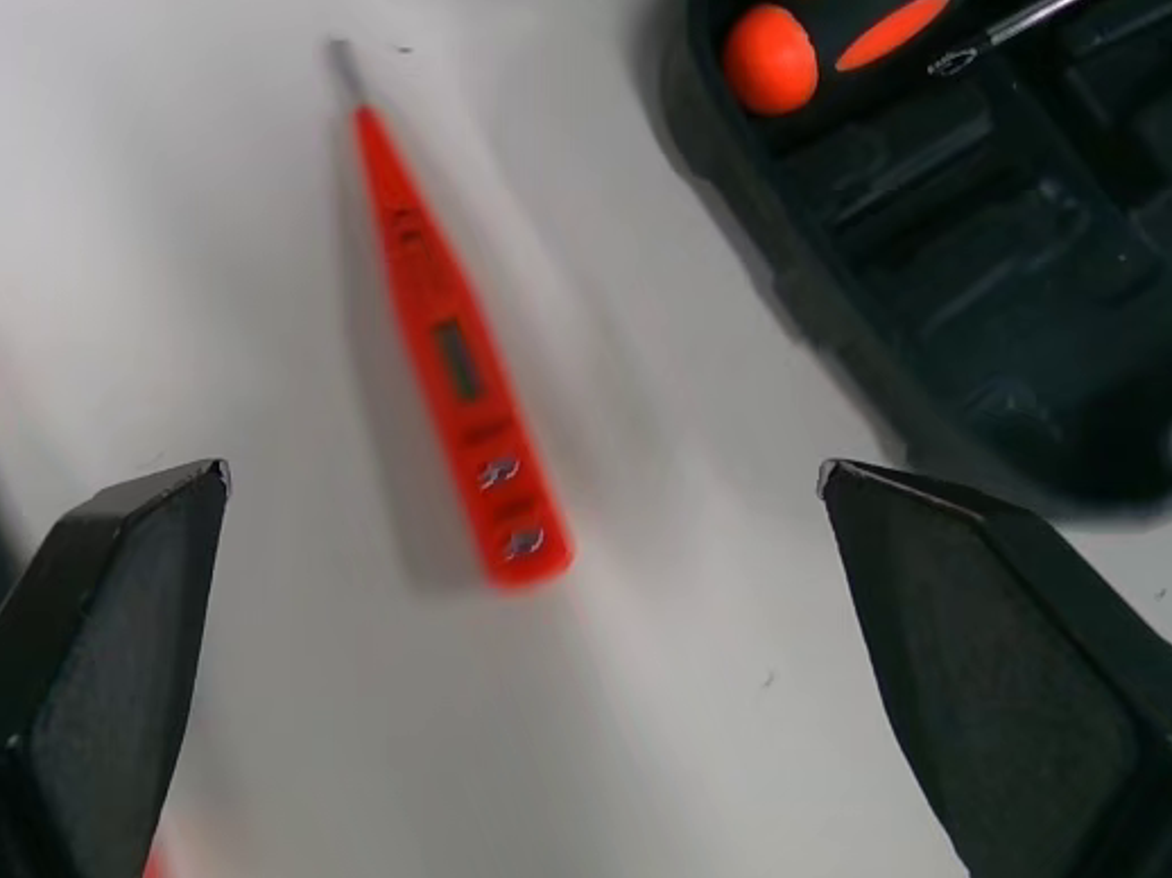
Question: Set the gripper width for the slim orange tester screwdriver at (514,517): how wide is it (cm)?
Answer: 1.5 centimeters

